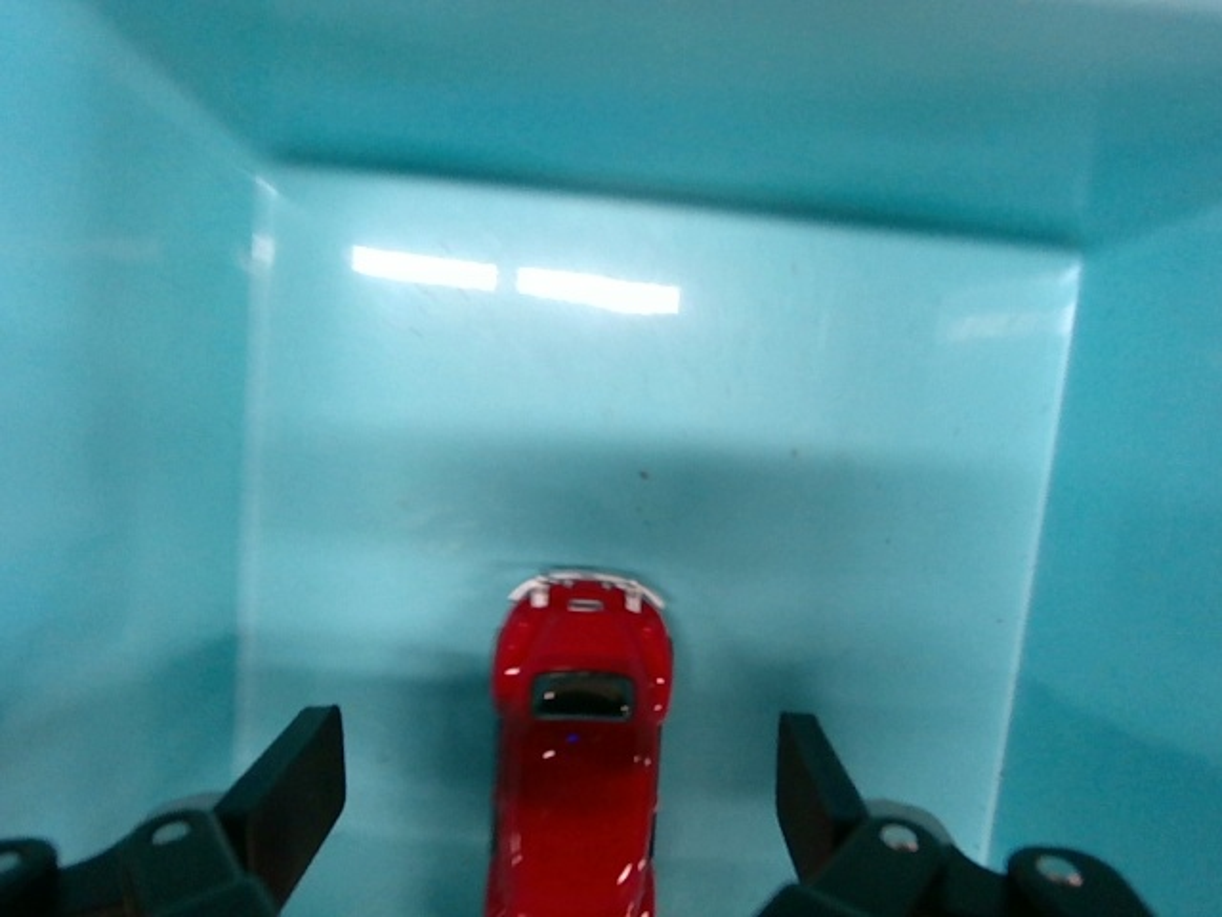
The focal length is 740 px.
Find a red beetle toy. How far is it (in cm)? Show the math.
Pixel: (577, 767)
Edge pixels: (499, 743), (659, 747)
Span in the image = √((659 − 499)² + (747 − 743)²) = 160 px
Physical span ≈ 3.9 cm
Depth = focal length × physical span ÷ span in the image = 740 × 3.9 ÷ 160 = 18.0 cm
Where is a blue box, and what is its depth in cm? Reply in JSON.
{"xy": [115, 383], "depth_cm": 14.6}
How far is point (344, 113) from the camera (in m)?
0.156
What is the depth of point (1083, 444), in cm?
19.3
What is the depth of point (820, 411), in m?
0.201
